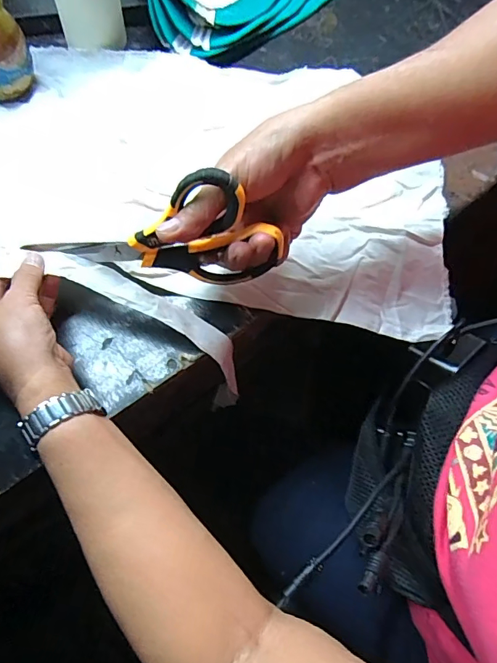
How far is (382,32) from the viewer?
565 mm

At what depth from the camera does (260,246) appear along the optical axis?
305 millimetres

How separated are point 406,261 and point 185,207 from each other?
0.197 m

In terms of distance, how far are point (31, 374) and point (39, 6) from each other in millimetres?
500

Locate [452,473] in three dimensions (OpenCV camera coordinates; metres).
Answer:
(0.132, 0.096, 0.302)

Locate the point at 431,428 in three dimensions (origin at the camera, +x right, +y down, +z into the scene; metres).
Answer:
(0.134, 0.076, 0.345)

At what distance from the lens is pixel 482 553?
22.7 centimetres

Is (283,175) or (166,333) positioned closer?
(283,175)

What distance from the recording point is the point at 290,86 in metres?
0.514

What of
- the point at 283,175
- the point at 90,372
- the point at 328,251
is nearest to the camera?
the point at 283,175

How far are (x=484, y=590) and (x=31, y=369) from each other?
0.273 meters

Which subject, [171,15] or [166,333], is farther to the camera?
[171,15]

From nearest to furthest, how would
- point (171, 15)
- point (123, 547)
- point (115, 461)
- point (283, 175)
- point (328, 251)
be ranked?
1. point (123, 547)
2. point (115, 461)
3. point (283, 175)
4. point (328, 251)
5. point (171, 15)

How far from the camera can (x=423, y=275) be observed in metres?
0.394

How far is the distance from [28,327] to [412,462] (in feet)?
0.973

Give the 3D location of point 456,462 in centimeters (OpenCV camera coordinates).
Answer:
(13.6, 9.0, 30.6)

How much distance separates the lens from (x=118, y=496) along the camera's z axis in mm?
246

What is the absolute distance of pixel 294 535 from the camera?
1.423ft

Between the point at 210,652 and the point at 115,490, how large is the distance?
3.88 inches

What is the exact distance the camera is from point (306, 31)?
555mm

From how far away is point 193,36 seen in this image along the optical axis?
0.508 metres

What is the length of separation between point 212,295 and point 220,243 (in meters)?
0.070

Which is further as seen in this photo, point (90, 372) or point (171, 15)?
point (171, 15)
